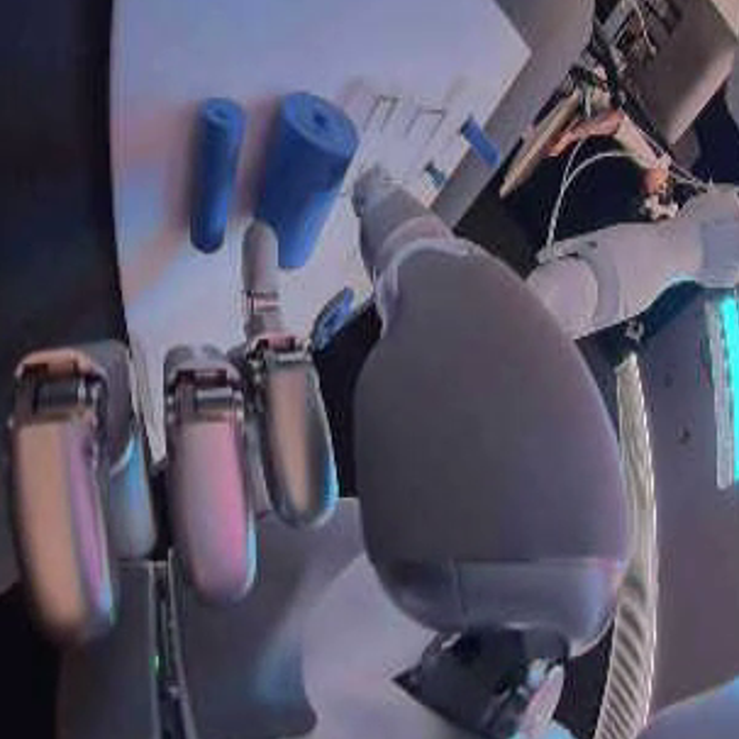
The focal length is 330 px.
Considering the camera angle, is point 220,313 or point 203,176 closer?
point 203,176

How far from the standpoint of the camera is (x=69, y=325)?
0.10m

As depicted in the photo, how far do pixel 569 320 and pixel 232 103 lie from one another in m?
0.42

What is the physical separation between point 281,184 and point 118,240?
0.07 meters

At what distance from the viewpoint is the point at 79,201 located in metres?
0.07

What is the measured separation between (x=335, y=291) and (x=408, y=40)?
242 millimetres

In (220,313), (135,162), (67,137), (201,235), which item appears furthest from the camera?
(220,313)

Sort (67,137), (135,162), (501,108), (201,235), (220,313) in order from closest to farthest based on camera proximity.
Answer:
(67,137) → (135,162) → (201,235) → (220,313) → (501,108)

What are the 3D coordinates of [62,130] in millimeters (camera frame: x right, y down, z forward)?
(-82, -49, 53)

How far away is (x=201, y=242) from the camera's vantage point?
110 mm

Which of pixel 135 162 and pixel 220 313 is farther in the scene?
pixel 220 313

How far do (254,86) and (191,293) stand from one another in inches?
3.68

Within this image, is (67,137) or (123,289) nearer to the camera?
(67,137)

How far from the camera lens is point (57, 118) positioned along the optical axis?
49 millimetres

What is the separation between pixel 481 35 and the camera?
6.82 inches

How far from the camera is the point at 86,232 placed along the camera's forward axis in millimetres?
81

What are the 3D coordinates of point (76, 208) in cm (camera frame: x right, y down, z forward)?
(-9.3, -3.8, 7.2)

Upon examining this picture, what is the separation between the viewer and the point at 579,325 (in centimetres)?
38.1

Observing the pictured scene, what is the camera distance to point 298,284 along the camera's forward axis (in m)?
0.25

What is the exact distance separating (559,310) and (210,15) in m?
0.42

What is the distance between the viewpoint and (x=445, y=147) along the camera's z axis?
27.9cm

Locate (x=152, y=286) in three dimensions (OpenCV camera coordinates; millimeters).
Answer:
(-96, -27, 123)
